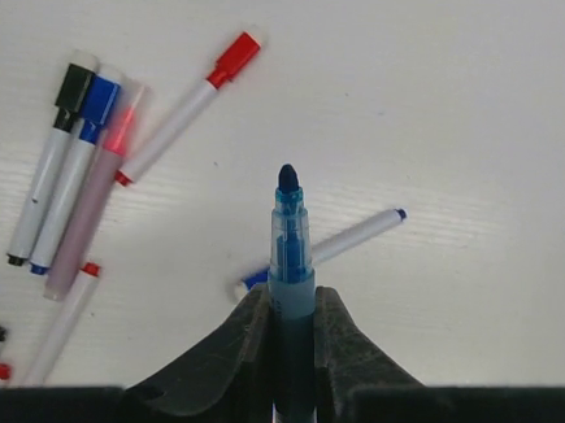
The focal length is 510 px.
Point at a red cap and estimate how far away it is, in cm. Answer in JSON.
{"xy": [244, 47], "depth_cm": 27.3}
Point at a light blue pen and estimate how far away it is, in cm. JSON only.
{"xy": [291, 283], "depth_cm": 11.9}
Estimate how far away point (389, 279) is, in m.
0.31
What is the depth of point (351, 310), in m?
0.30
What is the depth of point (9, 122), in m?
0.25
